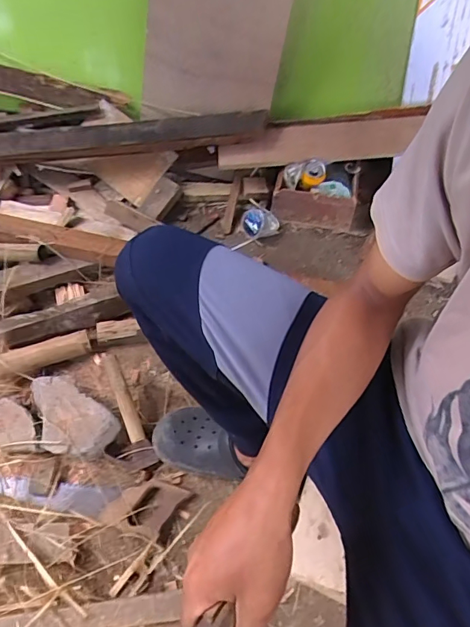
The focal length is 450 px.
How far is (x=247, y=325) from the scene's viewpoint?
1.666 feet

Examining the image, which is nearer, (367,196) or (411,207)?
(411,207)

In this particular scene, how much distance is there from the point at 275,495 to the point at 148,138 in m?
0.974

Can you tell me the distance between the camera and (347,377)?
0.424 metres

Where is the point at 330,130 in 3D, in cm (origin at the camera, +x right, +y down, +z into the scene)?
(24.3, -46.5, 115.7)

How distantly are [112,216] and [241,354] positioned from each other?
71.7 centimetres

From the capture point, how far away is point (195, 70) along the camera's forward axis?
114.7 centimetres

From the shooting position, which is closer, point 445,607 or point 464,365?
point 464,365

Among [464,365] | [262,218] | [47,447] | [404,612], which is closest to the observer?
[464,365]

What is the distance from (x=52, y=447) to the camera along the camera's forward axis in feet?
2.607

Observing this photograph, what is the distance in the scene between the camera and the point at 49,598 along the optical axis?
2.250 feet

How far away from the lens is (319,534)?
56.7 cm

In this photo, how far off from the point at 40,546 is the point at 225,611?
1.774 ft

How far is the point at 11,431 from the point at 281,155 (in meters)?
0.871

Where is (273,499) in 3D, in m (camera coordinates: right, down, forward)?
(0.029, 0.136, 0.334)

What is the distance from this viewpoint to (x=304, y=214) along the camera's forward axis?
1163 millimetres

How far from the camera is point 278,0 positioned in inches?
47.79

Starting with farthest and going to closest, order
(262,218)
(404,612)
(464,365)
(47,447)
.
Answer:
(262,218), (47,447), (404,612), (464,365)

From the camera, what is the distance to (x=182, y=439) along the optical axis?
0.804m

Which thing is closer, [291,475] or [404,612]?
[291,475]

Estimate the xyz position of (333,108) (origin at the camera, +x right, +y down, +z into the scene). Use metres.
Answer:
(0.284, -0.590, 1.311)

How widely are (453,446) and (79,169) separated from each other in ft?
3.512

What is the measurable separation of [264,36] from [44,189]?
28.21 inches
